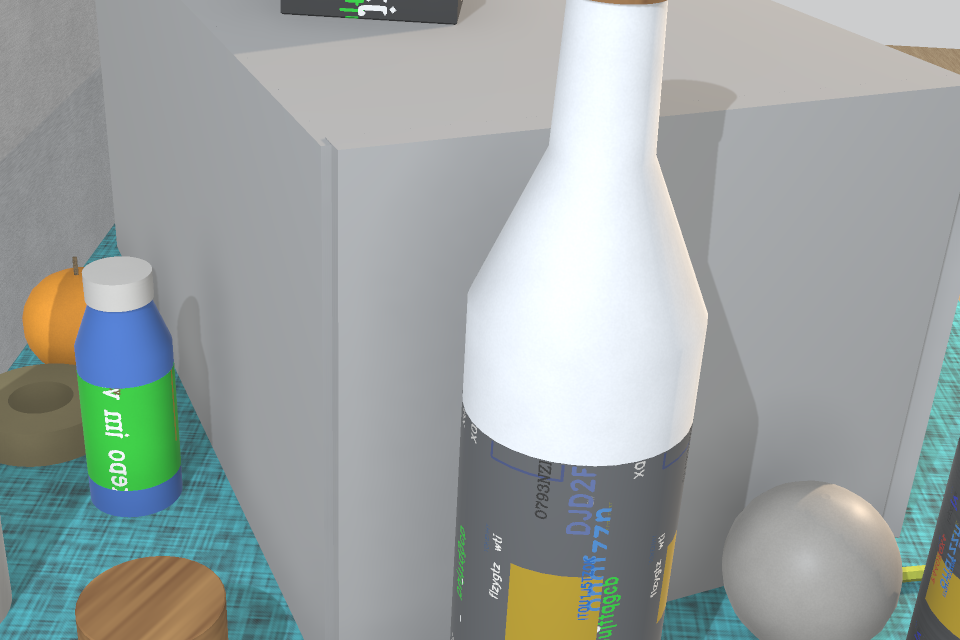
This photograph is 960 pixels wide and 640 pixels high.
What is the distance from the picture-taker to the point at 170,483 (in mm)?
601

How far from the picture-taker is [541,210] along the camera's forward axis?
0.373 metres

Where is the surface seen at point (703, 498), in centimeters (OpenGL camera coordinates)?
(9.5, -7.6, -54.2)

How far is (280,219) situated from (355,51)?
0.083m

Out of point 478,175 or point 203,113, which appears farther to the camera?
point 203,113

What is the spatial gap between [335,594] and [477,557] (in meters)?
0.088

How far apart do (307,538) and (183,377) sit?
232 mm

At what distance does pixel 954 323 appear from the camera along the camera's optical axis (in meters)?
0.822

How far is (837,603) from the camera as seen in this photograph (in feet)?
1.618

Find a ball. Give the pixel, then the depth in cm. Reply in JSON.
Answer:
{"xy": [812, 565], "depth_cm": 49.4}

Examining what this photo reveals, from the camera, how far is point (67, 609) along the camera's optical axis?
0.538m

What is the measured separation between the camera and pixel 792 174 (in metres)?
0.482

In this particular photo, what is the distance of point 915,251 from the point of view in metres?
0.529

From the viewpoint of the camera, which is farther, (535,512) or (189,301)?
(189,301)

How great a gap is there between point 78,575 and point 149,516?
49mm

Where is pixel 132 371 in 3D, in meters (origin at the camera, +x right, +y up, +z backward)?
(-0.154, -0.023, -0.562)

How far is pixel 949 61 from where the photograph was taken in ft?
16.216

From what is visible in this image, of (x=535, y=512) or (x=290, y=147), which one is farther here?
(x=290, y=147)
